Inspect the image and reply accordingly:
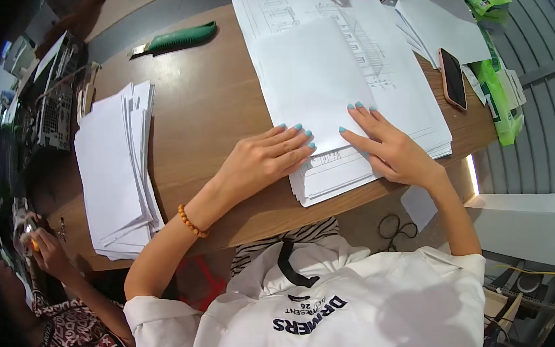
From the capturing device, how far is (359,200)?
11.16 inches

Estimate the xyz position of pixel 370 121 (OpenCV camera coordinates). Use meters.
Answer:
(0.133, -0.075, 0.268)

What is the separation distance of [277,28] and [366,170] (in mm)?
276

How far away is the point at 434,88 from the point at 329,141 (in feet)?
0.90

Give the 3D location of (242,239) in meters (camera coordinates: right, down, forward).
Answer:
(-0.051, 0.092, 0.276)

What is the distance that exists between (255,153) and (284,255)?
0.956 feet

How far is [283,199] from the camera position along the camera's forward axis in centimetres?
27.7

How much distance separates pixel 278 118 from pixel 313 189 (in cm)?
11.0

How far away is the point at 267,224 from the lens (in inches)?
10.84

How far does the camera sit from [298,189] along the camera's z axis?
0.906 feet

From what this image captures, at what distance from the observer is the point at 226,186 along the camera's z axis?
0.776 ft

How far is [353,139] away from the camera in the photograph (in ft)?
0.89

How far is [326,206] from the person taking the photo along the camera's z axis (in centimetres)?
27.9

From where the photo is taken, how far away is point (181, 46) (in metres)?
0.28

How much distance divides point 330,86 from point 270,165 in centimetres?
15.6

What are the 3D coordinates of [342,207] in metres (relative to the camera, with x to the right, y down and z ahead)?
(0.092, 0.049, 0.281)

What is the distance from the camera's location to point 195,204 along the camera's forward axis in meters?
0.24

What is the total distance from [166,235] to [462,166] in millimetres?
1761

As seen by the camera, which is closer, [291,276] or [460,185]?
[291,276]
